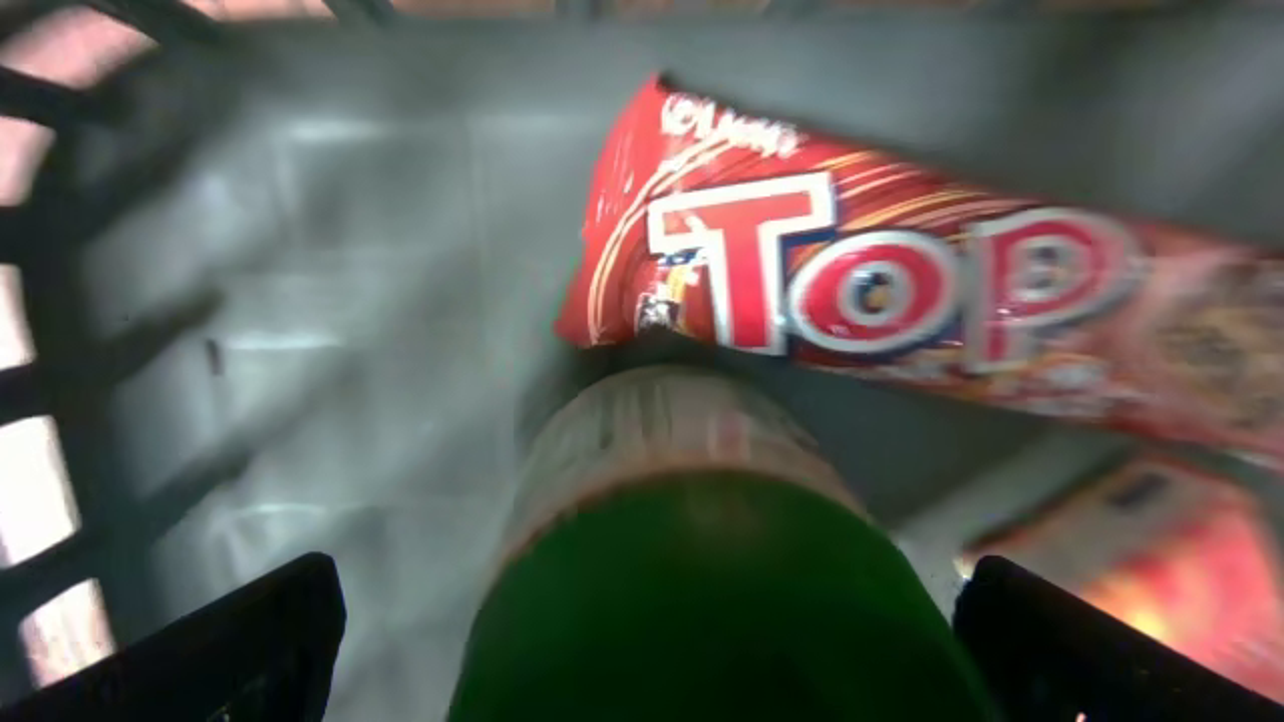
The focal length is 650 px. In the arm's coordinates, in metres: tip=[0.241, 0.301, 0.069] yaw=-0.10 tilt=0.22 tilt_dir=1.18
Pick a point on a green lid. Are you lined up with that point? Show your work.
Green lid: at (701, 600)
Going straight down, the gripper lands at: (627, 452)
Gap right in the picture ≈ 0.004 m
Gap up in the picture ≈ 0.017 m (as if seen from straight overhead; perspective puts the point's pixel below the landing spot)
Picture right, in the arm's axes = (cos(yaw), sin(yaw)) = (cos(-0.10), sin(-0.10)) = (0.995, -0.100)
Picture up, in the arm's axes = (-sin(yaw), cos(yaw)) = (0.100, 0.995)
Move = gap right × picture right + gap up × picture up = 0.004 × (0.995, -0.100) + 0.017 × (0.100, 0.995) = (0.006, 0.017) m
Goal = tip + move = (0.241, 0.301) + (0.006, 0.017) = (0.247, 0.318) m
Distance to move = √(0.006² + 0.017²) = 0.018 m
Lined up (within 0.02 m)? 0.018 < 0.02, so yes
